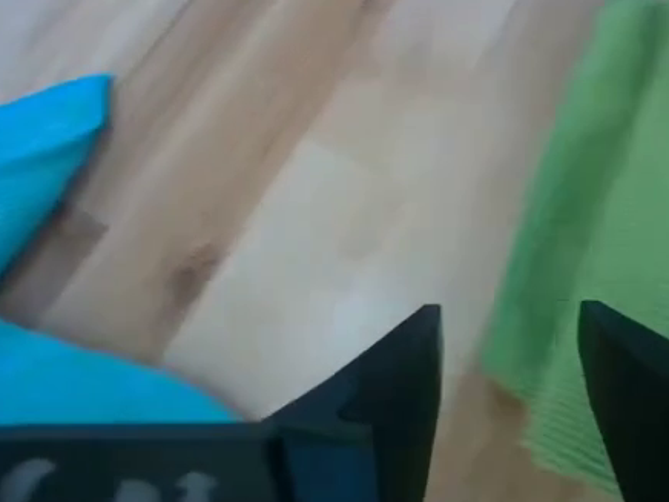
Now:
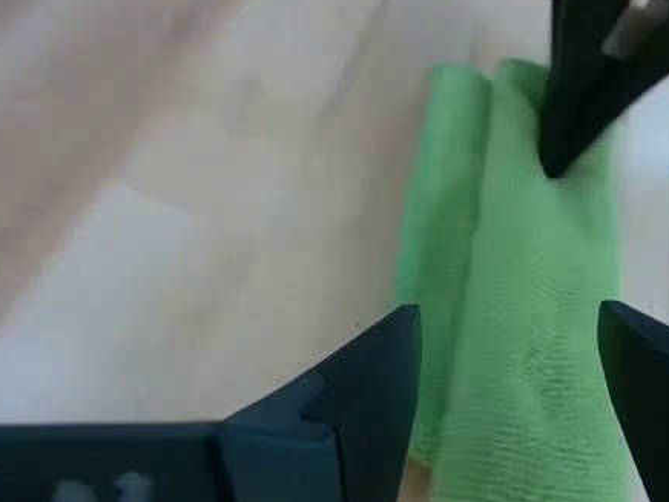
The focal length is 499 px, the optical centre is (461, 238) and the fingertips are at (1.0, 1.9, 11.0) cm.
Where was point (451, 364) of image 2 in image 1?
[565, 308]
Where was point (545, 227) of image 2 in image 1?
out of view
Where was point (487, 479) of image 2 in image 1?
[575, 436]
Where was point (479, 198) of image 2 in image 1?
[629, 141]
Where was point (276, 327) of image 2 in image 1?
[421, 263]
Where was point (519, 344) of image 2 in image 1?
[640, 303]
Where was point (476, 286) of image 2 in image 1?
[603, 237]
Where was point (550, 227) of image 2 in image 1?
out of view
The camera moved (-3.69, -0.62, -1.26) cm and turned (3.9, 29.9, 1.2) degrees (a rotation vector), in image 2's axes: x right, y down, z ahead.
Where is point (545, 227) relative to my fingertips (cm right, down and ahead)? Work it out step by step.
Match in image 1: out of view, so can't triangulate
Depth by eye ≈ 18.5 cm
Right of the camera = (x − centre x) × depth ÷ focal length = (545 − 461) × 18.5 ÷ 499 = 3.1 cm
Down from the camera = (y − centre y) × depth ÷ focal length = (227 − 238) × 18.5 ÷ 499 = -0.4 cm
Offset = (right, down, depth) − fingertips = (3.1, -0.4, 18.5) − (1.0, 1.9, 11.0) = (2.1, -2.3, 7.5) cm
Between the fingers? no
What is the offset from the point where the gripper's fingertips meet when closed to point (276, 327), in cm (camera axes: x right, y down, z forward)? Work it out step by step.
Match in image 1: (421, 263)
Lens distortion: small
Without the rotation = (421, 263) rotated by (-3.9, -29.9, -1.2) degrees = (118, 311)
Disparity in x = 118 − 276 = -158 px
Pixels from centre = 118 − 461 = -343 px
Depth = (focal length × move right − pixels from centre × move ahead) ÷ disparity = (499 × (-3.69) − (-343) × (-1.26)) ÷ (-158) = (-1841.31 − 432.18) ÷ (-158) = -2273.49 ÷ (-158) = 14.4 cm
Right of the camera = (x − centre x) × depth ÷ focal length = (276 − 461) × 14.4 ÷ 499 = -5.3 cm
Down from the camera = (y − centre y) × depth ÷ focal length = (327 − 238) × 14.4 ÷ 499 = 2.6 cm
Offset = (right, down, depth) − fingertips = (-5.3, 2.6, 14.4) − (1.0, 1.9, 11.0) = (-6.3, 0.7, 3.4) cm
Between the fingers? no
